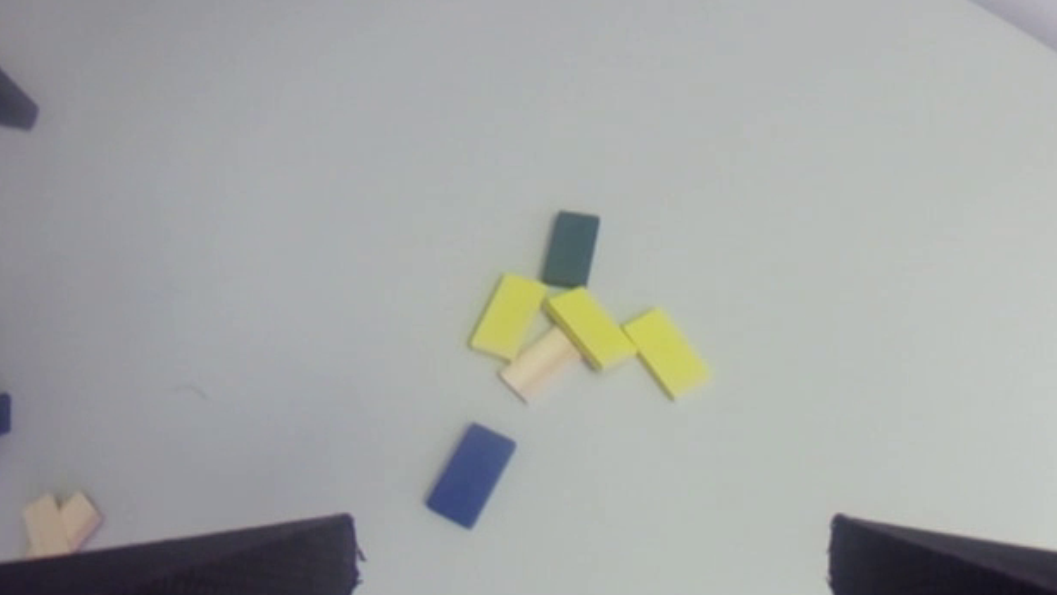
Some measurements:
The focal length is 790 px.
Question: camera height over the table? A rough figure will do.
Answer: About 314 mm

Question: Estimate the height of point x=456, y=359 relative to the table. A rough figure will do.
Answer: About 0 mm

